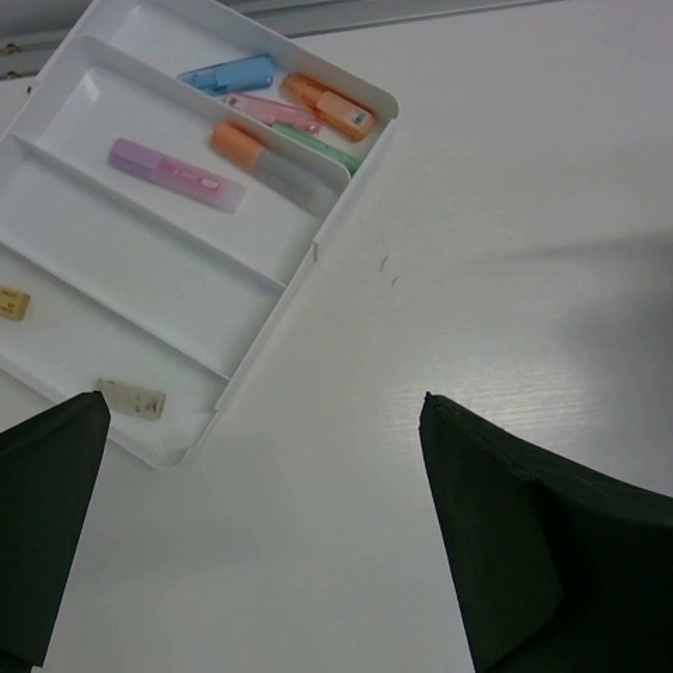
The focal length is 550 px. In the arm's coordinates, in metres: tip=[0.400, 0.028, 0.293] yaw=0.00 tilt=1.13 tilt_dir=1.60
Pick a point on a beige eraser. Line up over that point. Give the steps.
Beige eraser: at (7, 302)
Going straight down, the gripper lands at: (297, 453)
Error right in the picture ~ -0.231 m
Error up in the picture ~ 0.120 m
Picture right, in the arm's axes = (cos(yaw), sin(yaw)) = (cos(0.00), sin(0.00)) = (1.000, 0.000)
Picture up, in the arm's axes = (-sin(yaw), cos(yaw)) = (0.000, 1.000)
Move = error right * picture right + error up * picture up = -0.231 * (1.000, 0.000) + 0.120 * (0.000, 1.000) = (-0.231, 0.120) m
New position = tip + move = (0.400, 0.028) + (-0.231, 0.120) = (0.169, 0.148) m
Length of the move = sqrt((-0.231)**2 + 0.120**2) = 0.260 m
Lined up before moving (within 0.02 m)? 0.260 >= 0.02, so no
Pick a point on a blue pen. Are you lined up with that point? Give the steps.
Blue pen: at (247, 73)
Going straight down, the gripper lands at: (297, 453)
Error right in the picture ~ -0.036 m
Error up in the picture ~ 0.311 m
Picture right, in the arm's axes = (cos(yaw), sin(yaw)) = (cos(0.00), sin(0.00)) = (1.000, 0.000)
Picture up, in the arm's axes = (-sin(yaw), cos(yaw)) = (0.000, 1.000)
Move = error right * picture right + error up * picture up = -0.036 * (1.000, 0.000) + 0.311 * (0.000, 1.000) = (-0.036, 0.311) m
New position = tip + move = (0.400, 0.028) + (-0.036, 0.311) = (0.364, 0.339) m
Length of the move = sqrt((-0.036)**2 + 0.311**2) = 0.313 m
Lined up (within 0.02 m)? 0.313 >= 0.02, so no
